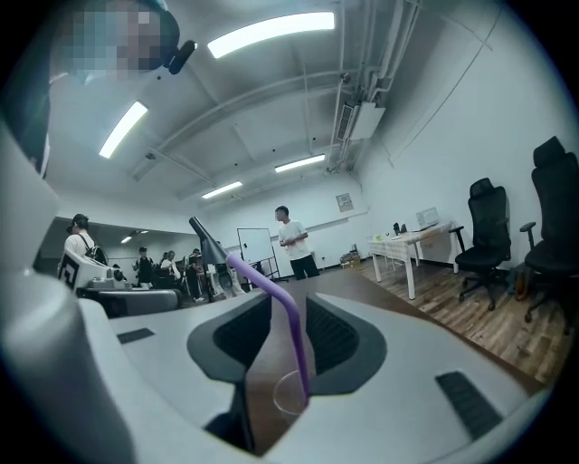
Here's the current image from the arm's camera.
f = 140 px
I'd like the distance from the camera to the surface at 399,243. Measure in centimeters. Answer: 133.3 cm.
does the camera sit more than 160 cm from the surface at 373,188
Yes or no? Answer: Yes.
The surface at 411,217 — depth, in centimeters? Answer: 153.6 cm.
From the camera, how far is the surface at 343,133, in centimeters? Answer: 227.3 cm.
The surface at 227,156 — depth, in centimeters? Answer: 291.5 cm.
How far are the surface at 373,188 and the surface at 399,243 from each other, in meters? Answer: 2.450 m.
